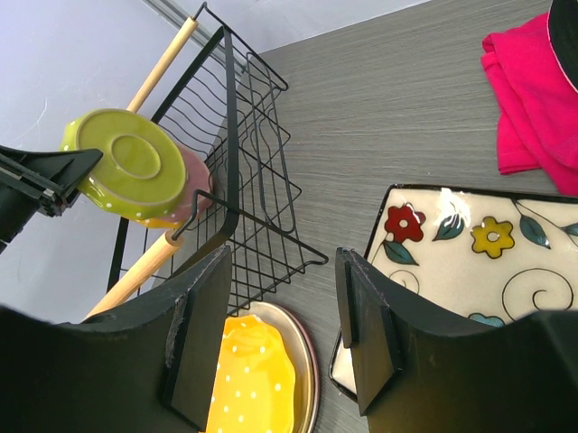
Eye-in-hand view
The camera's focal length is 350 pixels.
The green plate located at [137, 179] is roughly 15.5 cm across.
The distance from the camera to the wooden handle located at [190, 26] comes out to 57.7 cm.
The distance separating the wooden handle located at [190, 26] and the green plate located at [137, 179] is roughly 27.3 cm.
